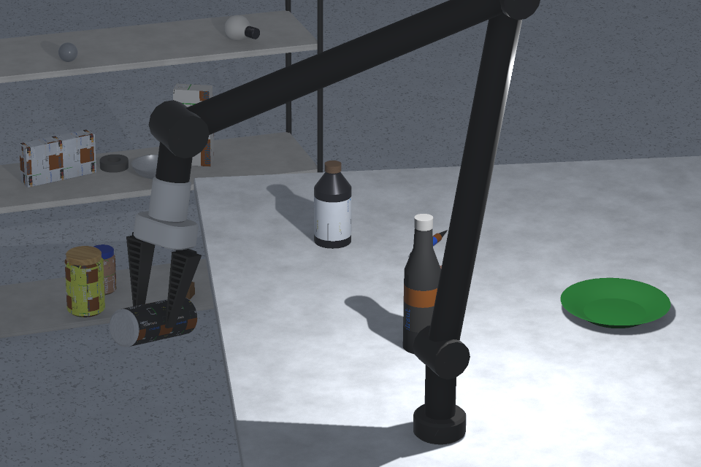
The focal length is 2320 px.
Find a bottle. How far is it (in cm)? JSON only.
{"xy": [332, 208], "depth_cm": 411.1}
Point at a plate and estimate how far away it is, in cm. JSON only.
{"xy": [615, 302], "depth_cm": 394.0}
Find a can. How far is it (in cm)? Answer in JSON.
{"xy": [150, 323], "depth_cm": 316.9}
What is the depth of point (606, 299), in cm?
395.0
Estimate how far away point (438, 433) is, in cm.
348.3
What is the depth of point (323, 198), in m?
4.109
